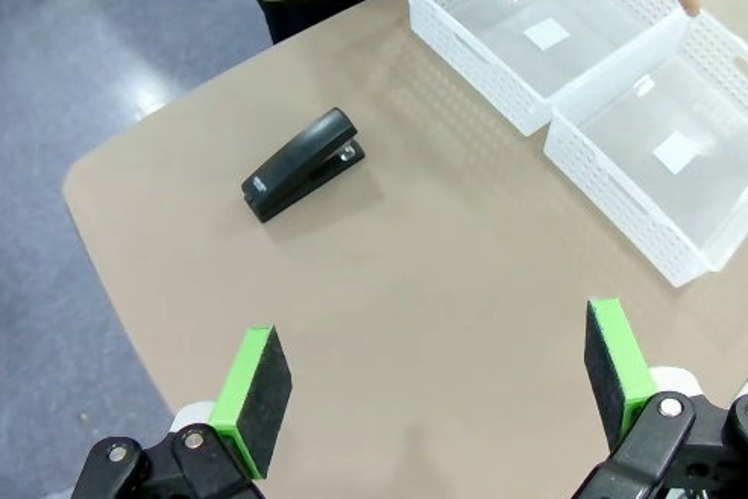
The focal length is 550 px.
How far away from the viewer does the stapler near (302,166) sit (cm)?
47.4
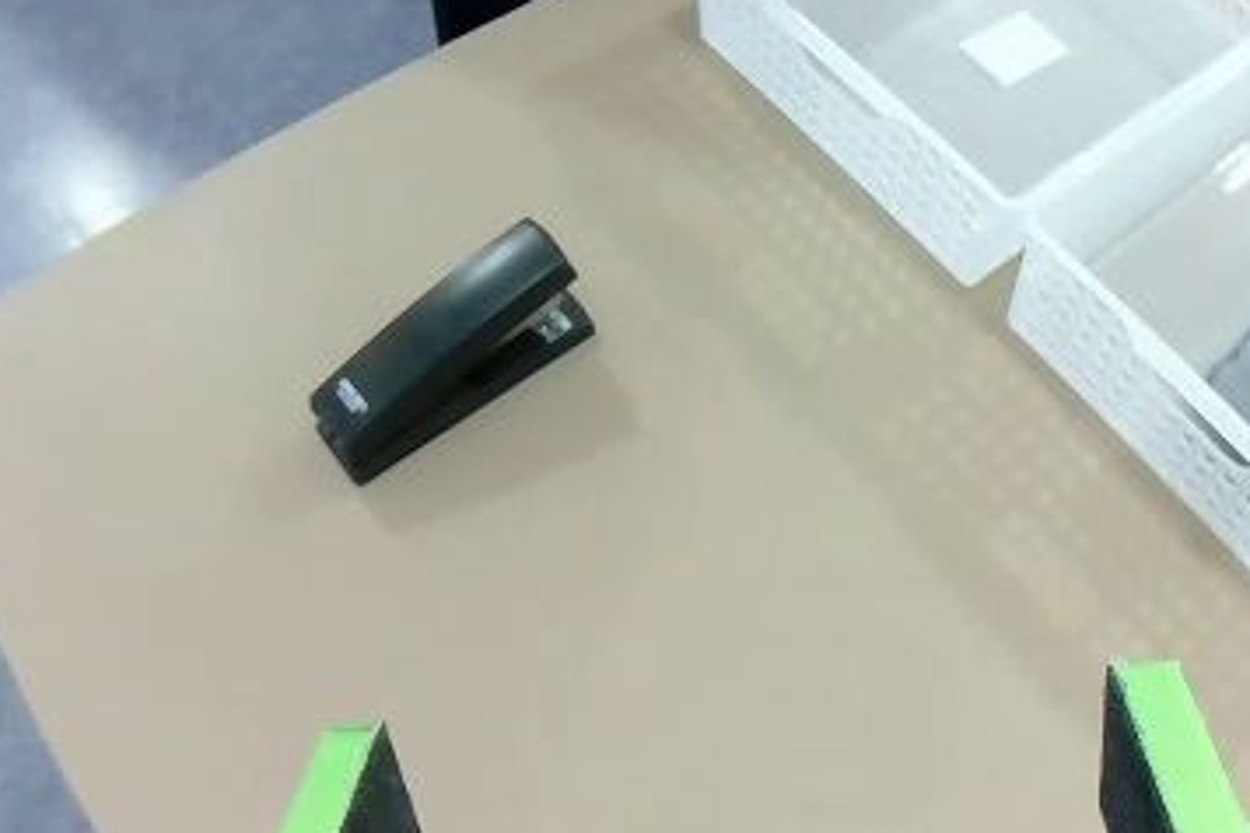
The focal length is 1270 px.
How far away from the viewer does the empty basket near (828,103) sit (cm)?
55.7
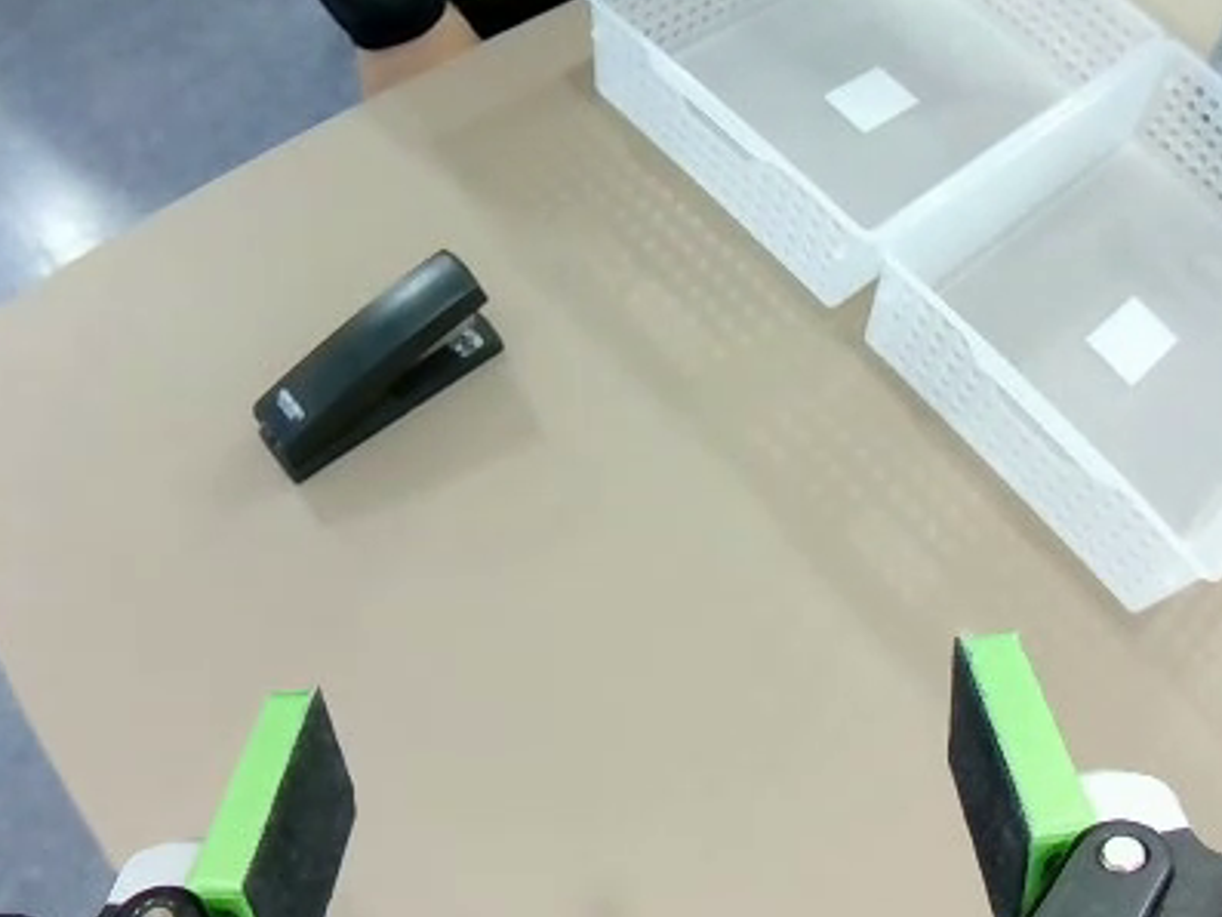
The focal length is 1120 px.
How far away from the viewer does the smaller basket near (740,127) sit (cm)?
52.3
